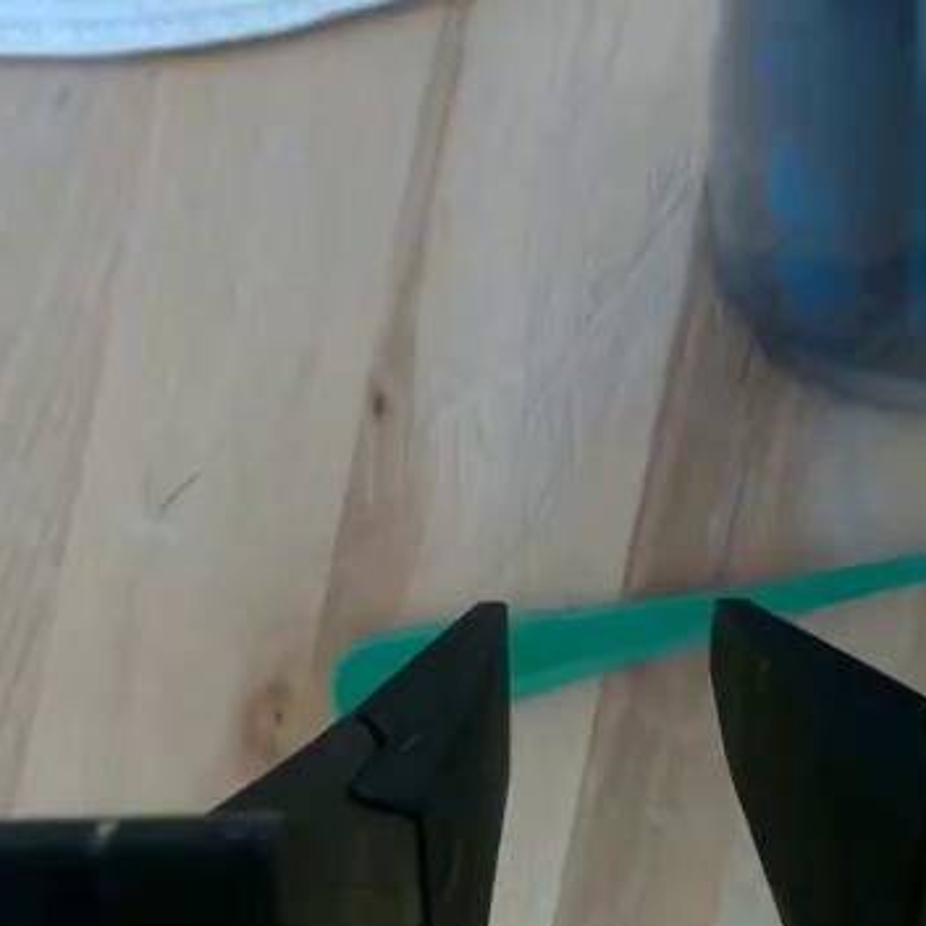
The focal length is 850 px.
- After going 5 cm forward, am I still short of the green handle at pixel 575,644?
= No
